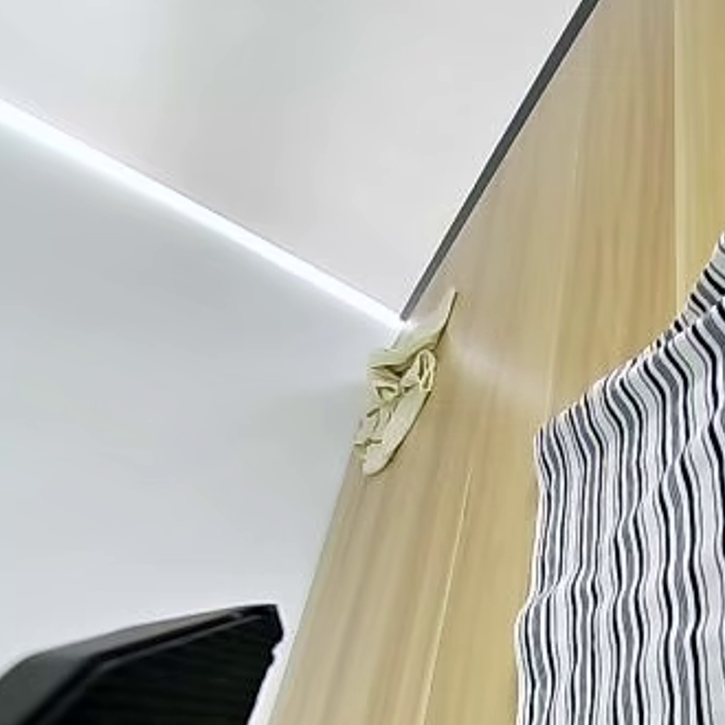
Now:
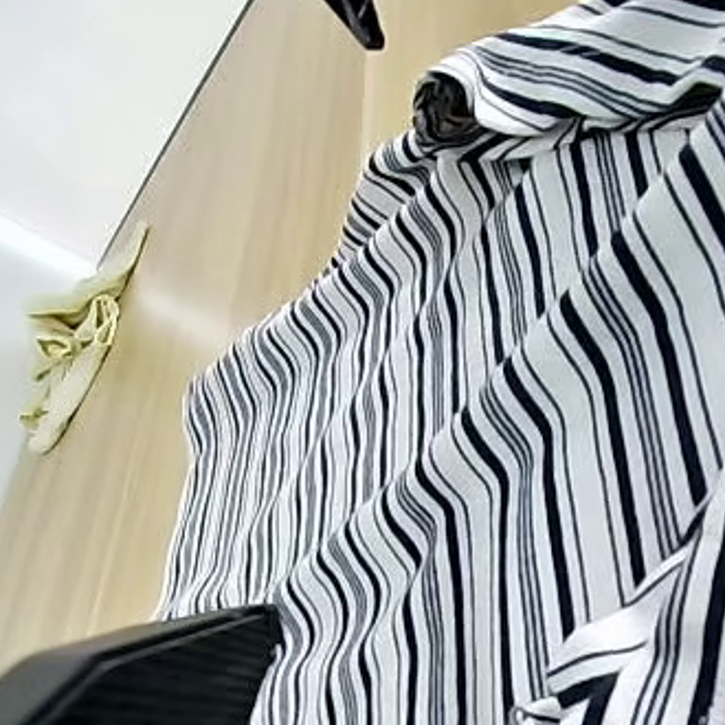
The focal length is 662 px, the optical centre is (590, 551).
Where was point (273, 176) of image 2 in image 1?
[584, 259]
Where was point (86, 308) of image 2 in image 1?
[411, 360]
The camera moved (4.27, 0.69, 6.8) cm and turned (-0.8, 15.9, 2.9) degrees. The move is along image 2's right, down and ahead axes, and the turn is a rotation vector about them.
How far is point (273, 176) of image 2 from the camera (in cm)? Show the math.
Match in image 1: (584, 259)
Lens distortion: small
With the camera's turn undone = (584, 259) rotated by (0.8, -15.9, -2.9) degrees = (378, 240)
Shift in x = 378 - 273 = 105 px
Pixels from centre = 378 - 590 = -212 px
Depth = (focal length · move right - pixels from centre · move ahead) / shift = (662 · 4.27 - (-212) · 6.8) / 105 = (2826.74 - (-1441.6)) / 105 = 4268.34 / 105 = 40.7 cm
